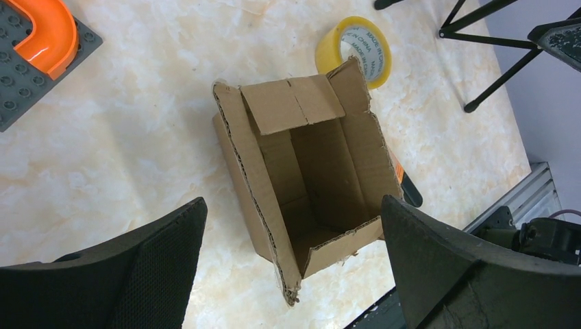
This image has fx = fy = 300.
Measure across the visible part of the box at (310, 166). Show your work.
Physical size ≈ 17.5 cm
Edge pixels: (281, 79), (343, 260)
Size in the image = √((343 − 281)² + (260 − 79)²) = 191 px
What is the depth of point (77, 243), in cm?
28.9
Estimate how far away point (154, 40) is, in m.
0.337
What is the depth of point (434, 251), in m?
0.093
